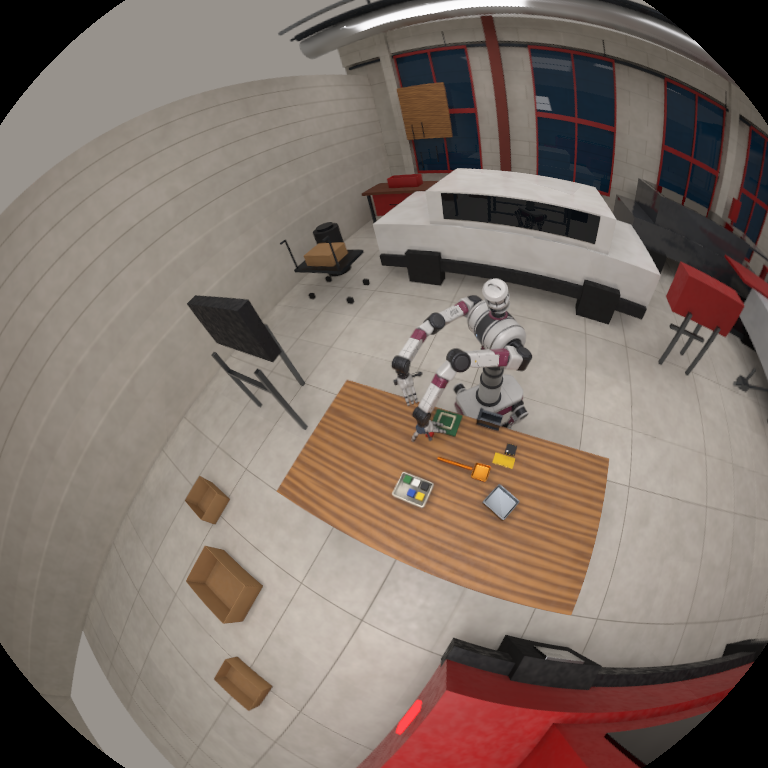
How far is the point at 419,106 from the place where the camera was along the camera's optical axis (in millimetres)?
3949

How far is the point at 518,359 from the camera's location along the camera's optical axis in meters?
1.229

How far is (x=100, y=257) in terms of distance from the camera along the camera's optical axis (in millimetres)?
1695

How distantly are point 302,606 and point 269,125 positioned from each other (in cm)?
614.1

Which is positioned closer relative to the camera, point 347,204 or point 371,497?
point 371,497

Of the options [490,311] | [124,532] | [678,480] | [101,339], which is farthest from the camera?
[124,532]

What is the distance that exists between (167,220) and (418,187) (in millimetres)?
4370

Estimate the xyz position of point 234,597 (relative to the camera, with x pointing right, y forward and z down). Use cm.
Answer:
(-139.7, 180.4, 199.5)

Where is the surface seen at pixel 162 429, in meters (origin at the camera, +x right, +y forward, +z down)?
(-3.106, 3.020, 0.638)

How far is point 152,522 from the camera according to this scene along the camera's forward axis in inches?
93.63

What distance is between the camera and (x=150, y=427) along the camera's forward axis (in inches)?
111.72

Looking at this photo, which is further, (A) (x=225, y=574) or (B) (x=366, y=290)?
(B) (x=366, y=290)

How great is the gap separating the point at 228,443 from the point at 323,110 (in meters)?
6.020

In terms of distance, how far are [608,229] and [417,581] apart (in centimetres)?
392.6

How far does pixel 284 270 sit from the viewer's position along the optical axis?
14.220 ft

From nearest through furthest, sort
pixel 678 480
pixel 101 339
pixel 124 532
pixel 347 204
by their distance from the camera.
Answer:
pixel 678 480
pixel 101 339
pixel 124 532
pixel 347 204

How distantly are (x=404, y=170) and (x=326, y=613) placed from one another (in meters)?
8.570

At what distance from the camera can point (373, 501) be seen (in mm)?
1410

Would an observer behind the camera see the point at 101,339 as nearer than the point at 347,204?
Yes

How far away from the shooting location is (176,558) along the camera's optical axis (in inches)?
81.83

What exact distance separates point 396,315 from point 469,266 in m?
1.190

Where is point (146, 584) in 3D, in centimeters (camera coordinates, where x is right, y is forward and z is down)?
(-288.7, 186.2, 243.7)

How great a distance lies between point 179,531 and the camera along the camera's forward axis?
2.280m
